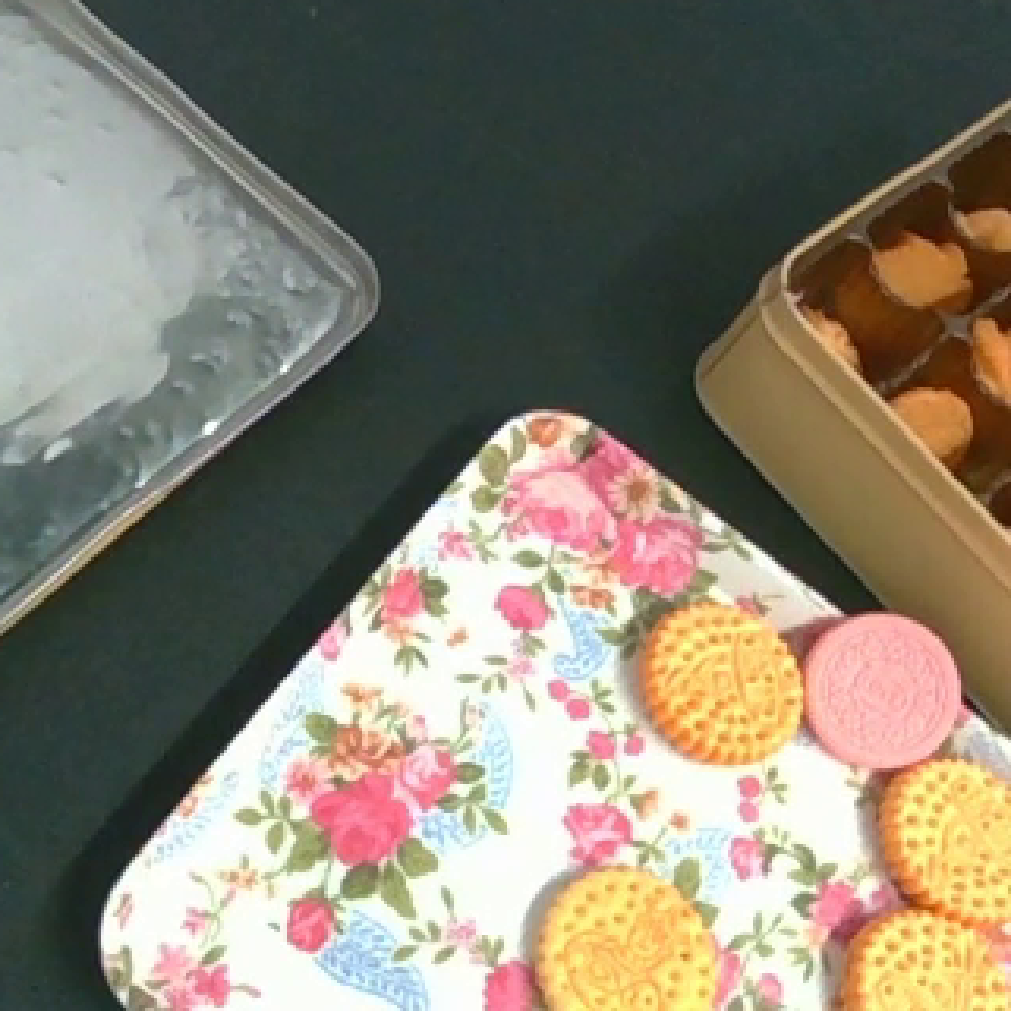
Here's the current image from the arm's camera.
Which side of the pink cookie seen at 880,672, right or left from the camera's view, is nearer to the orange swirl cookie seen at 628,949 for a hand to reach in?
left
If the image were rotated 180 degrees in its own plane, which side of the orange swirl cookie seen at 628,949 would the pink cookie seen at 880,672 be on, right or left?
left
